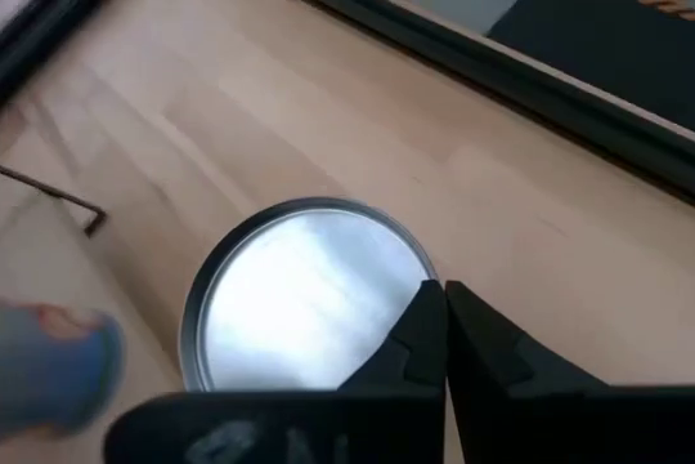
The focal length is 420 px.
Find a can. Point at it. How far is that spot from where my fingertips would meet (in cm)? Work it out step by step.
Where the fingertips would meet: at (447, 302), depth: about 10.9 cm
Can: at (58, 342), depth: about 21.6 cm
Forward = object depth - fingertip depth = 21.6 - 10.9 = 10.7 cm
Right of the fingertips: about -19.4 cm
Down from the fingertips: about 4.0 cm
Distance = sqrt(forward^2 + right^2 + down^2) = sqrt(10.7^2 + (-19.4)^2 + 4.0^2) = 22.5 cm
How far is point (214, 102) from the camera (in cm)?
34.3
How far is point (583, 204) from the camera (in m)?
0.22
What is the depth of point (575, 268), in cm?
21.3
